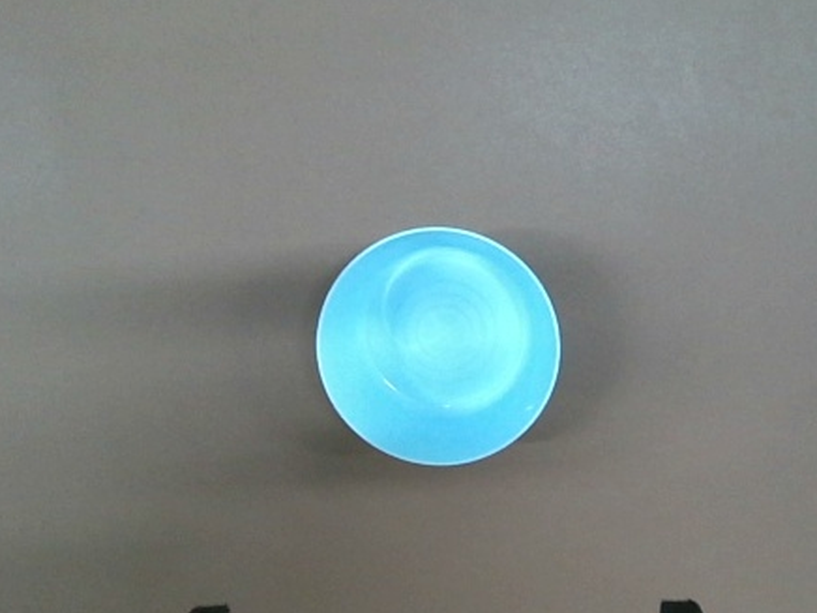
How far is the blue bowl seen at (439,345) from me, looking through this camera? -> Around 40.2 cm.
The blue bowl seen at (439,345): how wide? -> Around 12.3 cm.
